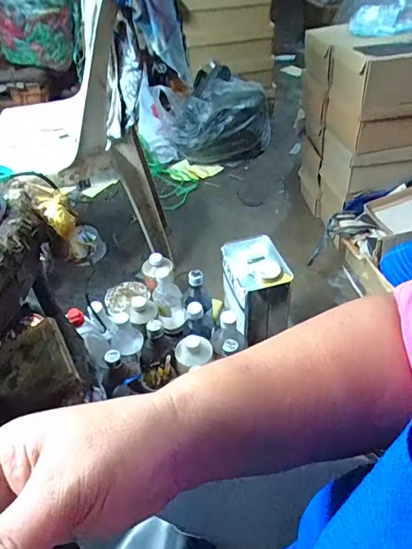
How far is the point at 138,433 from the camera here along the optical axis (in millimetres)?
200

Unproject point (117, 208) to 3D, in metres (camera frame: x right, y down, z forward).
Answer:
(-0.301, -0.224, 1.486)

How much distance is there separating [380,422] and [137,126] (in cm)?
150.7

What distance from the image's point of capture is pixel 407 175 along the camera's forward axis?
3.531ft

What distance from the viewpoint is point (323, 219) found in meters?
1.361

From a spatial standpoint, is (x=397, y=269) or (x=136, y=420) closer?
(x=136, y=420)

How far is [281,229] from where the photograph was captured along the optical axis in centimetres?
137.1

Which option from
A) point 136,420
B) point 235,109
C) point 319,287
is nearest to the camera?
point 136,420

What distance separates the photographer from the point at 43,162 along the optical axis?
1.005 m

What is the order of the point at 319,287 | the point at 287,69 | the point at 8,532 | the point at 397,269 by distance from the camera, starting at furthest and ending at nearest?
1. the point at 287,69
2. the point at 319,287
3. the point at 397,269
4. the point at 8,532

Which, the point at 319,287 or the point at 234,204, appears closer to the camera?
the point at 319,287

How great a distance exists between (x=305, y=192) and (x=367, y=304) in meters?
1.167

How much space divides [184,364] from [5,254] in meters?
0.478

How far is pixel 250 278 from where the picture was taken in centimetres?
86.5

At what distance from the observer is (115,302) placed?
1027 mm

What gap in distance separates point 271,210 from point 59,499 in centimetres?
129.0

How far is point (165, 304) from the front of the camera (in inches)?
38.93

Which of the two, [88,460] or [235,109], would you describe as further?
[235,109]

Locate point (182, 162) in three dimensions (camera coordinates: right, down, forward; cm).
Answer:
(-8.4, -40.5, 159.2)

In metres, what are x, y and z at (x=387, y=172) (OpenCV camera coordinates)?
(0.441, -0.248, 1.067)

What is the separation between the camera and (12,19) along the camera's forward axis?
1517 millimetres

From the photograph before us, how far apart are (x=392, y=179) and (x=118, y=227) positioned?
0.877m

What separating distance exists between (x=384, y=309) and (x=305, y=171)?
110.3 centimetres
